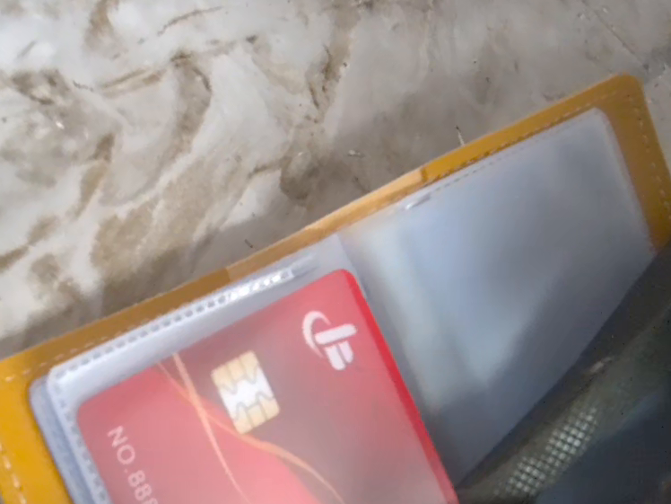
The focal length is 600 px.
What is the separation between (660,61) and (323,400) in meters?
0.25

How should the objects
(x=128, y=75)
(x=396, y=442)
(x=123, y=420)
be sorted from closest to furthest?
(x=123, y=420), (x=396, y=442), (x=128, y=75)

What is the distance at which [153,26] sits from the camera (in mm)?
142

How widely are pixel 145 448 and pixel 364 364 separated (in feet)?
0.13

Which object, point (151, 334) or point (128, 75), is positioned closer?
point (151, 334)

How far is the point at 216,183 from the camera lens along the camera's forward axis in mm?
137

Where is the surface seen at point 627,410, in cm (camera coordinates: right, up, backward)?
(4.8, -2.7, -12.1)

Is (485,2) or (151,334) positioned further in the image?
(485,2)

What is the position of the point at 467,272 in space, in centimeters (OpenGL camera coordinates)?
(2.3, -0.5, -12.9)

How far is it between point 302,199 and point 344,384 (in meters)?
0.06

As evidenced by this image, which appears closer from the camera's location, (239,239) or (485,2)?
(239,239)

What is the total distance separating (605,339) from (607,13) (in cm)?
19.0

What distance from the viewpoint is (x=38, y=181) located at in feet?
0.36

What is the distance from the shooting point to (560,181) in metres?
0.14

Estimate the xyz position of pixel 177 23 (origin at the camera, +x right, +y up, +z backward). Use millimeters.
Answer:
(-37, 48, -146)

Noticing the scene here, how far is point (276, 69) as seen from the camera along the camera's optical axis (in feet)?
0.53

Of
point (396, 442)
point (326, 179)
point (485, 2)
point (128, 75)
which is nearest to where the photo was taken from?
point (396, 442)

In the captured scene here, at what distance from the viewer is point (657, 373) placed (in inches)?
4.87

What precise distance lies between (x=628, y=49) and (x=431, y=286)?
0.20 meters

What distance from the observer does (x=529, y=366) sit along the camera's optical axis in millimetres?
131

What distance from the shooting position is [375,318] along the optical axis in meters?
0.12

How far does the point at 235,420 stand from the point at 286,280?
25 mm

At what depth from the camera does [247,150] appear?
14.6cm
